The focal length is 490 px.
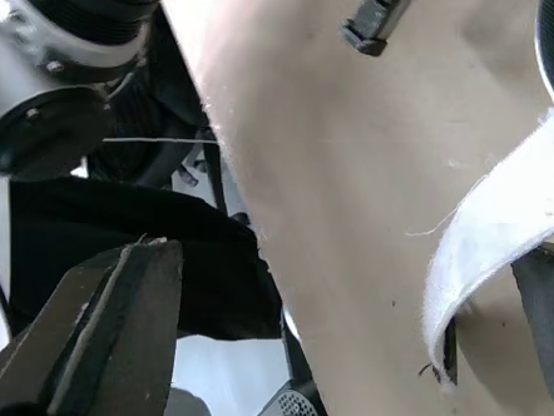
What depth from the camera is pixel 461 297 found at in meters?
0.10

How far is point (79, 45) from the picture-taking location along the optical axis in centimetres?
20.3

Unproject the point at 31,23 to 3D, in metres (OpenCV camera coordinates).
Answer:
(-0.098, -0.074, 0.197)

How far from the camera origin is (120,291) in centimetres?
7.3

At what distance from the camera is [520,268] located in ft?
0.30

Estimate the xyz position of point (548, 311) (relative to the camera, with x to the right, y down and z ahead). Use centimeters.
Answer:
(4.8, 1.8, 8.4)

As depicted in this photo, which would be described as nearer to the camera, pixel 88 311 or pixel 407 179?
pixel 88 311

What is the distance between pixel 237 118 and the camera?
0.933 feet

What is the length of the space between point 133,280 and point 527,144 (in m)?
0.07

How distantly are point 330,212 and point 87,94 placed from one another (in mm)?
122

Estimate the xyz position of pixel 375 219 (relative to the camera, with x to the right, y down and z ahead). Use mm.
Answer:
(39, 5, 195)

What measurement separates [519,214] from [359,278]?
0.395ft

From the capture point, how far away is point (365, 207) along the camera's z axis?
7.86 inches

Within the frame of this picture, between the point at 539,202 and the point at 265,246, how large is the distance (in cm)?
18.2

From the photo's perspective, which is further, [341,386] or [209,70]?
[209,70]

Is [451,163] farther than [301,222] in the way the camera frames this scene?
No

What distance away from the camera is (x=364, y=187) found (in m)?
0.20

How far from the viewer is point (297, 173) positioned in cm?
23.8

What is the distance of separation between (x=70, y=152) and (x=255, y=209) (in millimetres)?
95

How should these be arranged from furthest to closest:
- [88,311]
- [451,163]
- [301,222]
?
[301,222]
[451,163]
[88,311]

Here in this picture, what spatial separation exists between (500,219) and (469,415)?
92mm

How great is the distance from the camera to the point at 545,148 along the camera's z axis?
3.20 inches

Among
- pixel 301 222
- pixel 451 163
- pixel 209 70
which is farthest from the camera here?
pixel 209 70
